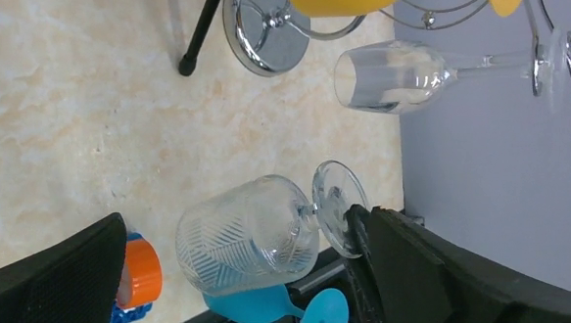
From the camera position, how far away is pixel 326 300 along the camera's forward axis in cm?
44.0

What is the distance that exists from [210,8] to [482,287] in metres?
0.389

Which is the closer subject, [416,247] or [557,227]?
[416,247]

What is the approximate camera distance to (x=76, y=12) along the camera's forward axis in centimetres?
39.9

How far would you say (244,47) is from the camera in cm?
53.7

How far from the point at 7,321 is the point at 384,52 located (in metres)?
0.372

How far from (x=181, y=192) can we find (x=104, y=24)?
0.665 ft

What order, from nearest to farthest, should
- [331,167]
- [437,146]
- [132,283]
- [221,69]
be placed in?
[331,167], [132,283], [221,69], [437,146]

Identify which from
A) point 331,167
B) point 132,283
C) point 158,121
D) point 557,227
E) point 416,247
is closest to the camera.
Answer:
point 416,247

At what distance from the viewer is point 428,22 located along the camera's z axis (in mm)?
829

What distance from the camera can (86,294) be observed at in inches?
4.16

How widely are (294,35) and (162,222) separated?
1.032 feet

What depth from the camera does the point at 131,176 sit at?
45.0 centimetres

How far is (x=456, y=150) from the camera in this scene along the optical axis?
0.852 metres

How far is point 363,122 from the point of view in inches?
29.76

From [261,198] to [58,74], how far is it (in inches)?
10.53

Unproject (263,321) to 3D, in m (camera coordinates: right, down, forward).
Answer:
(-0.025, 0.184, 0.483)

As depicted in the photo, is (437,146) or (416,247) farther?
(437,146)

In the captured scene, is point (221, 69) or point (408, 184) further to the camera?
point (408, 184)

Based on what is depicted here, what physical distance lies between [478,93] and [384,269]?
759mm

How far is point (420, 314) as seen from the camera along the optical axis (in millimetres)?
108

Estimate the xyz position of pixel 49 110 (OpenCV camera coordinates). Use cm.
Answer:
(-22.5, -4.9, 38.6)

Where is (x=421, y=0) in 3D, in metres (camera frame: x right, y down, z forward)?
(0.262, -0.312, 0.842)
